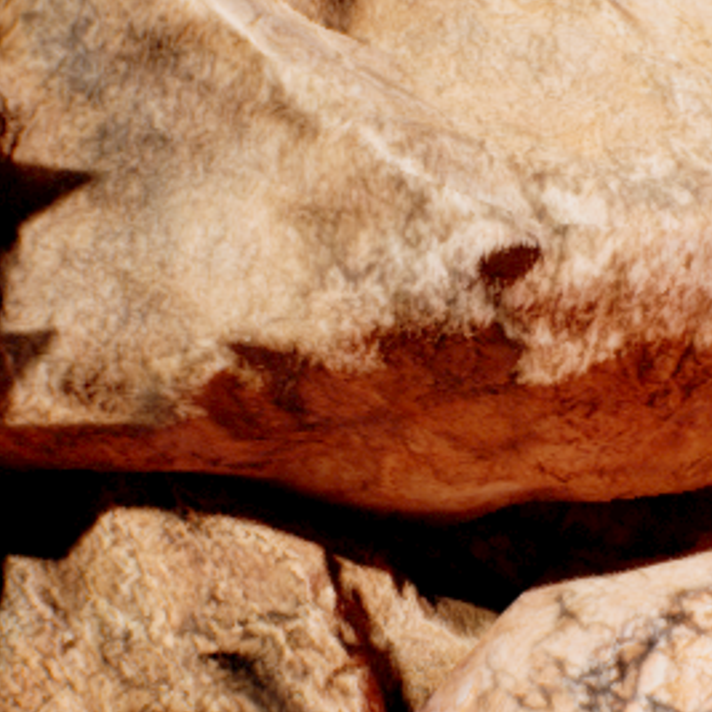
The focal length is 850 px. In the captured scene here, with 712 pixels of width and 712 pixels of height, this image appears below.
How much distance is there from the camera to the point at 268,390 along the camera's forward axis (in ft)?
20.7

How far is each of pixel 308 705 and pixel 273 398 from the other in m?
3.21

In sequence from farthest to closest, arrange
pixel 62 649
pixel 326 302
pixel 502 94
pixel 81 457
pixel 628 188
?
pixel 62 649, pixel 81 457, pixel 502 94, pixel 326 302, pixel 628 188

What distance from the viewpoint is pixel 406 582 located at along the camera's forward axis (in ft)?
30.2

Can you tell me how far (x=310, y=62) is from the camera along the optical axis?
5.46m

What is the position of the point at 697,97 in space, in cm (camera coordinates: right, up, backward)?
(248, 191, -577)

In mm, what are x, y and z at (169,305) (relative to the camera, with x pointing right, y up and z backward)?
(-1205, 373, -6266)

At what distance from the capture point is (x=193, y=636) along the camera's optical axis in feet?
27.2

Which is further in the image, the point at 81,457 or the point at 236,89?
the point at 81,457

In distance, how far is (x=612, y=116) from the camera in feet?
18.9

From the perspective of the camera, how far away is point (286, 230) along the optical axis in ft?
17.9

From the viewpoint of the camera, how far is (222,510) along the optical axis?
28.3ft

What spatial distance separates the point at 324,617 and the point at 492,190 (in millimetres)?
4803

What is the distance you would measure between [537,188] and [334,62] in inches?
61.3

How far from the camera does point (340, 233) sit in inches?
205

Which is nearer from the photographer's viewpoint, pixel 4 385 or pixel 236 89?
pixel 236 89

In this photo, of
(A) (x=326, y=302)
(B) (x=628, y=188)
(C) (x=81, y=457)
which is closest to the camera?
(B) (x=628, y=188)

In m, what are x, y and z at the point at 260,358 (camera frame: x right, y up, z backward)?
(-0.59, 0.01, -6.09)

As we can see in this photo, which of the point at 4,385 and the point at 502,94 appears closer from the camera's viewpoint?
the point at 502,94

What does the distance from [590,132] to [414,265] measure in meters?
1.71

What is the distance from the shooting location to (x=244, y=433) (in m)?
6.84

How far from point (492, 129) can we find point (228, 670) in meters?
5.49

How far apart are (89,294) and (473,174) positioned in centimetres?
307
